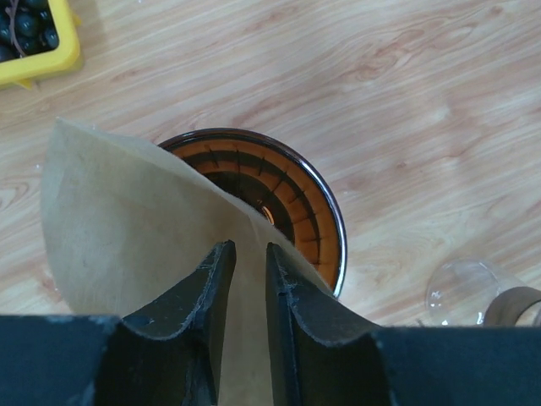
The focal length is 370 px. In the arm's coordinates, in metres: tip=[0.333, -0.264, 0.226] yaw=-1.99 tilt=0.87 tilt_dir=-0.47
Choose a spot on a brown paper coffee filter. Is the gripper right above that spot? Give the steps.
Brown paper coffee filter: at (100, 222)
Going straight down, the gripper lands at: (235, 219)
Gap right in the image ~ -0.060 m
Gap up in the image ~ 0.009 m
Image right, in the arm's axes = (cos(yaw), sin(yaw)) = (cos(-1.99), sin(-1.99)) = (-0.407, -0.913)
Image up, in the arm's axes = (-sin(yaw), cos(yaw)) = (0.913, -0.407)
Move = gap right * image right + gap up * image up = -0.060 * (-0.407, -0.913) + 0.009 * (0.913, -0.407) = (0.033, 0.051) m
Target = tip + move = (0.333, -0.264) + (0.033, 0.051) = (0.366, -0.213) m
Distance to move = sqrt(0.033**2 + 0.051**2) = 0.061 m
Lined up (within 0.02 m)? 0.061 >= 0.02, so no
